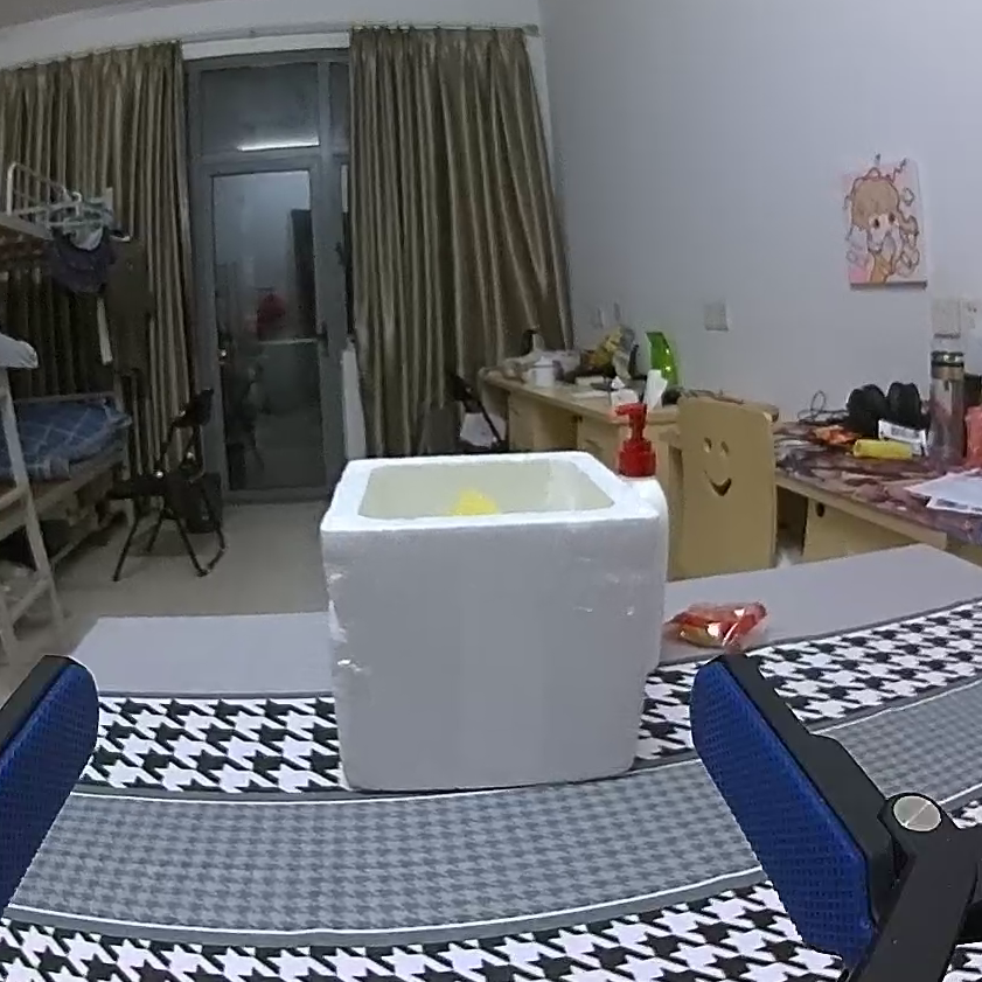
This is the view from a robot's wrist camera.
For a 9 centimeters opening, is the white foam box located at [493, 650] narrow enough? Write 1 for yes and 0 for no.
0
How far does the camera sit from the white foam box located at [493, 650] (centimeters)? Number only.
35.6
